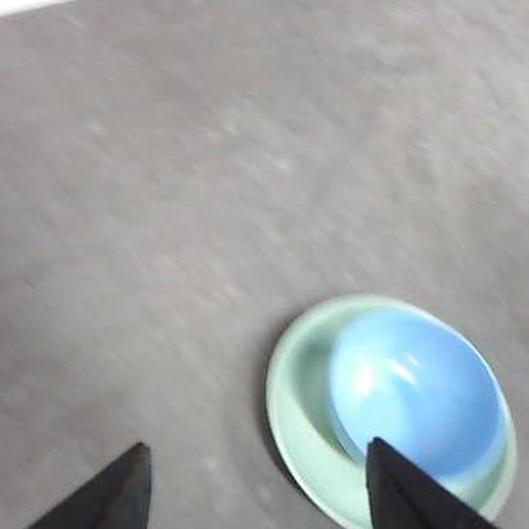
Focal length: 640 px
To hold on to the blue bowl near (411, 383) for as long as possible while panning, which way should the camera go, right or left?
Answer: right
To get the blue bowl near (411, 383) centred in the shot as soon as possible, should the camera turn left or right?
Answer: right
